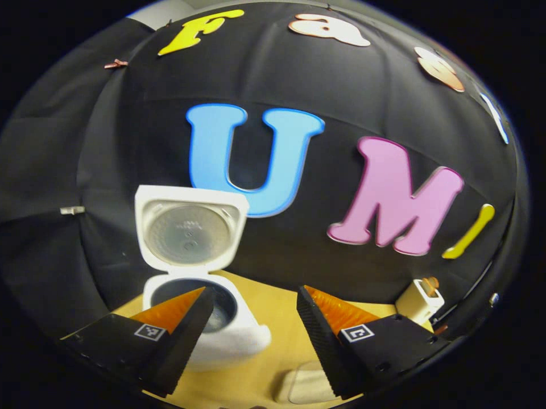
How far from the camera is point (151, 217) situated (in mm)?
310

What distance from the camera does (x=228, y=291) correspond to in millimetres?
393

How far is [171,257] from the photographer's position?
0.376m

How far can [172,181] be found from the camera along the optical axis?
0.474m

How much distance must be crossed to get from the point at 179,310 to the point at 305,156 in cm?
38.1

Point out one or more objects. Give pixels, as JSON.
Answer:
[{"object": "rice cooker", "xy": [215, 319]}]

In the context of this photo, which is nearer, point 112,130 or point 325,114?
point 325,114

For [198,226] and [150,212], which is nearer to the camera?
[150,212]

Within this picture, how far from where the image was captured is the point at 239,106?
366 mm

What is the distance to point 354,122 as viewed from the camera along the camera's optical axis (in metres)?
0.337

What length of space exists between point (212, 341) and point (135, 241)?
616 millimetres

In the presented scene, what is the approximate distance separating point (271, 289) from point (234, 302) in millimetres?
297

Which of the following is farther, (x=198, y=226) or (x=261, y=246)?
(x=261, y=246)

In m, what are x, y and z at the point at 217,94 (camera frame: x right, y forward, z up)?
(-0.129, 0.361, 0.313)

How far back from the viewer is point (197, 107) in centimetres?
37.7

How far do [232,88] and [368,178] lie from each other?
1.309 ft

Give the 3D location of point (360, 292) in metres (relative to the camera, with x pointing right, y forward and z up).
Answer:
(0.327, 0.538, -0.356)

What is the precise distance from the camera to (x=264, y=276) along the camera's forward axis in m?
0.584
